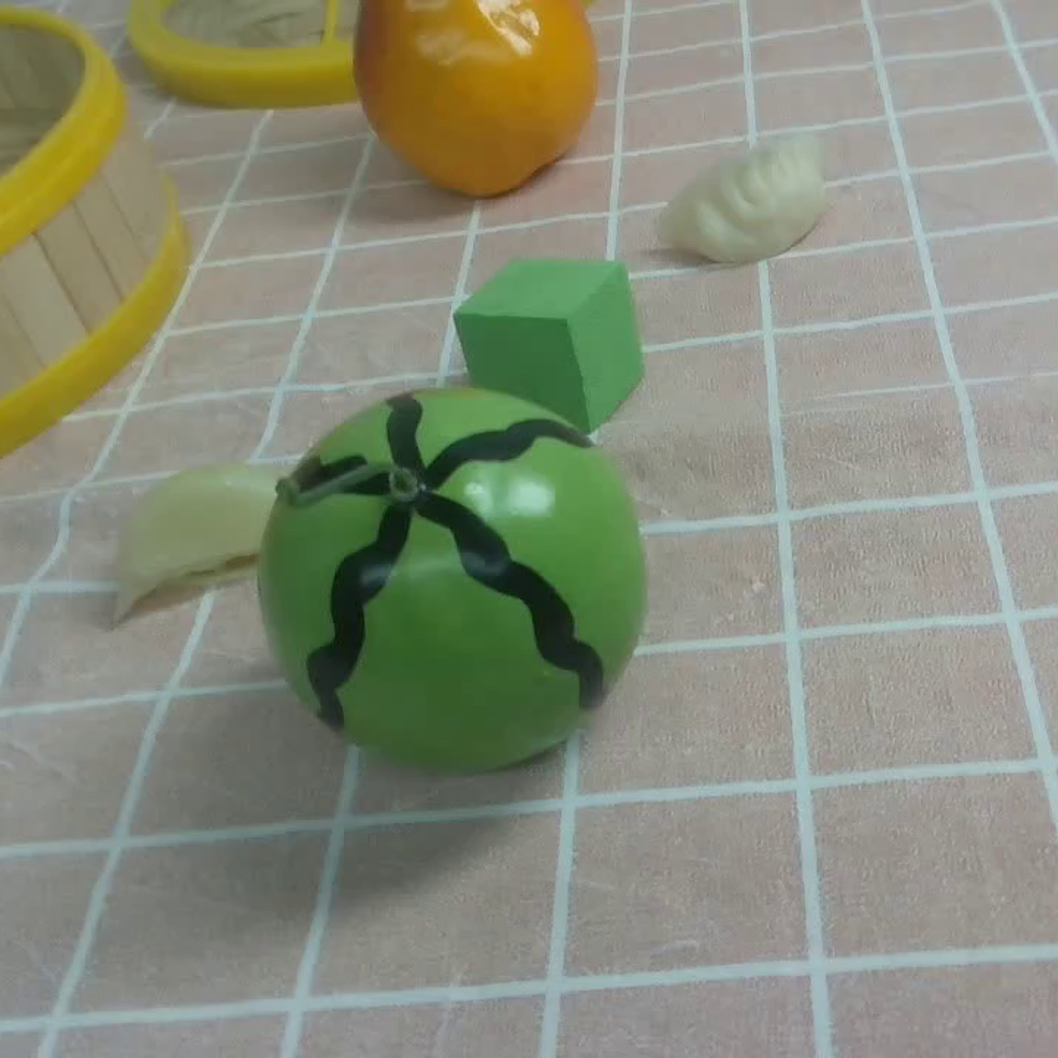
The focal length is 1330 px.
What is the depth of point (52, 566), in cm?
35.3
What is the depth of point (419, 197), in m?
0.472
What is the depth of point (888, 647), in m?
0.291
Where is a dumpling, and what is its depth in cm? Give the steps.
Location: (747, 200)
Edges: (665, 248), (823, 173)
Apparent size = sqrt((823 - 665)**2 + (248 - 173)**2) = 175 px
Physical size ~ 5.4 cm
Distance = focal length * physical size / apparent size = 1330 * 5.4 / 175 = 41.0 cm
